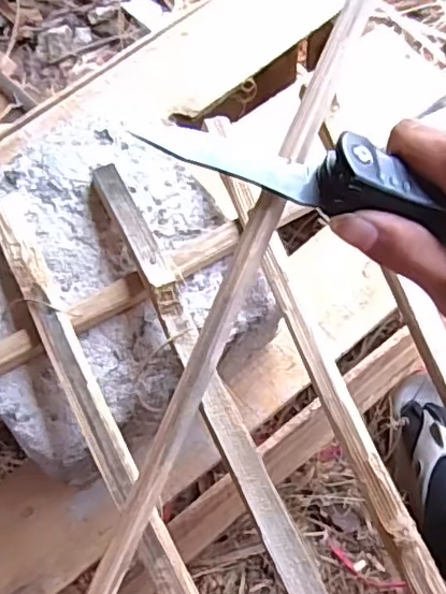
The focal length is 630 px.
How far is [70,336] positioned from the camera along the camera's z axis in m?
0.371

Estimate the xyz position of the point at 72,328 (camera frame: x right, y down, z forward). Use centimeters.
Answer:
(-8.8, 2.0, 37.6)

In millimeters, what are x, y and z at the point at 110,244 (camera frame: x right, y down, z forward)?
(-72, -32, 417)

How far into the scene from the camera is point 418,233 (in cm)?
24.5

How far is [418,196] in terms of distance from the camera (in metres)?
0.244

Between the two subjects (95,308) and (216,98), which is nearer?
(95,308)

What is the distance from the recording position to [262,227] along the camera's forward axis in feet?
0.816

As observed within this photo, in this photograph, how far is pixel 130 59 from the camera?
61.6cm

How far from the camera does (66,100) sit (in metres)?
0.596

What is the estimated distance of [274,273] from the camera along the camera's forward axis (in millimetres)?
382

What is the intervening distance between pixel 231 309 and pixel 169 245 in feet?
0.585

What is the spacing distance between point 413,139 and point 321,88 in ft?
0.135

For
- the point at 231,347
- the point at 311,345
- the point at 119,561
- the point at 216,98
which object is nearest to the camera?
the point at 119,561

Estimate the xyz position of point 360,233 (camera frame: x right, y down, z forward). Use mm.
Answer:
(54, -23, 245)

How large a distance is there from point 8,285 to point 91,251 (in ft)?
0.182

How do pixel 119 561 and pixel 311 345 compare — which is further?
pixel 311 345

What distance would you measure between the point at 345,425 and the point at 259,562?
44.7 centimetres

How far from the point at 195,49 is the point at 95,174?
0.243 m

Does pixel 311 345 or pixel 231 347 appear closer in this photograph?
pixel 311 345

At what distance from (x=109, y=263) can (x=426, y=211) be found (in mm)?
224

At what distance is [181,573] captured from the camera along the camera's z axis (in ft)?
0.986

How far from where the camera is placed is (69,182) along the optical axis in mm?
437

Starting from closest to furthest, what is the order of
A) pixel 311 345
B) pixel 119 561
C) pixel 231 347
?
pixel 119 561, pixel 311 345, pixel 231 347
